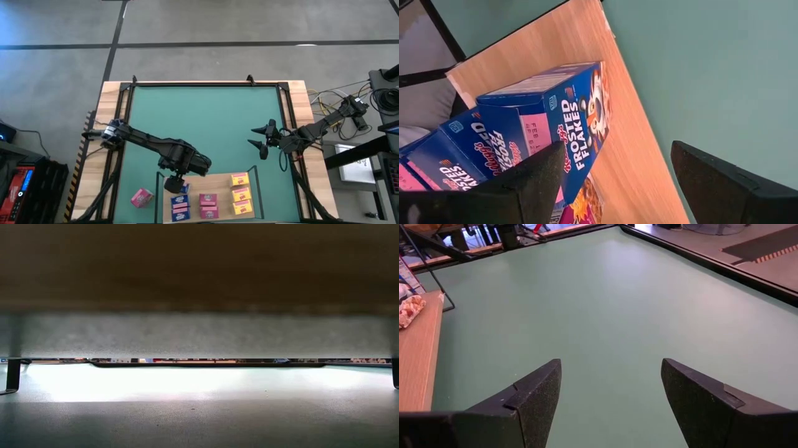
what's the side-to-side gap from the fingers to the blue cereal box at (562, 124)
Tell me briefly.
Estimate: 3.2 cm to the left.

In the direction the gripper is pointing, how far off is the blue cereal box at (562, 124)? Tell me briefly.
Something like 1.1 cm.

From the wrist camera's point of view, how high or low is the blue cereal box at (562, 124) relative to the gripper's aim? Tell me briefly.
Looks like 1.0 cm up.

